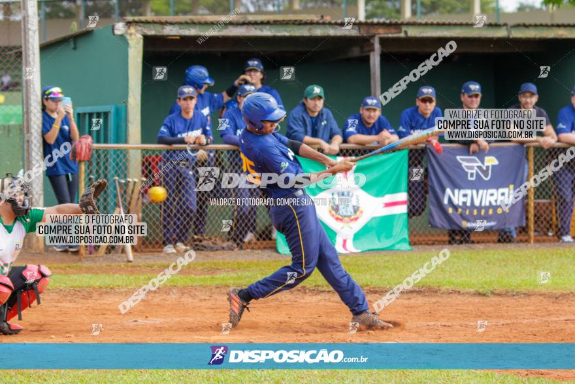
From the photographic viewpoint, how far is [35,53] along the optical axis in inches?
464

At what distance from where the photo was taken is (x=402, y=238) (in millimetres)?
12195

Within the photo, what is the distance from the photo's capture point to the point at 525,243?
12.8 metres

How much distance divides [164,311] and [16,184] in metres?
2.25

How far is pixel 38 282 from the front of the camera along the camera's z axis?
7.26 meters

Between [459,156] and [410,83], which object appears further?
[410,83]

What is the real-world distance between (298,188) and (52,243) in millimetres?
5935

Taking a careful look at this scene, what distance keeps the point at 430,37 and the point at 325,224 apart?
4013 mm

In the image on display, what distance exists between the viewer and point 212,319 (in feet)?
26.2

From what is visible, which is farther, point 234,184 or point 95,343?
point 234,184

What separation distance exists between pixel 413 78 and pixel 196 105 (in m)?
5.41

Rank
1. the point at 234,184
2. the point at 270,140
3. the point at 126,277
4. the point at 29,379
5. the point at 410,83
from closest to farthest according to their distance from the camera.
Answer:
the point at 29,379 → the point at 270,140 → the point at 126,277 → the point at 234,184 → the point at 410,83

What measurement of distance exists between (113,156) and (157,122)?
2.99 metres

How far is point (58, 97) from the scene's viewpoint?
11.7 meters

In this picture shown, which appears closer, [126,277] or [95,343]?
[95,343]

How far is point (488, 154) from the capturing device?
40.9ft

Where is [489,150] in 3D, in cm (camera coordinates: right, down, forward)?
(311, -64, 1245)

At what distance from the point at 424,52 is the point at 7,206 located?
34.0 ft

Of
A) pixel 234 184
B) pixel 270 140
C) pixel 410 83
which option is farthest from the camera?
pixel 410 83

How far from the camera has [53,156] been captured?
38.4 ft

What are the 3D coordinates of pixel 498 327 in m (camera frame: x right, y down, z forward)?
(1.94, 1.24, 7.42)

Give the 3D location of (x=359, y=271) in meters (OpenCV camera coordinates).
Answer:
(0.93, 1.03, 10.45)

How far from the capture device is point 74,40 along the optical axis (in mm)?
13727
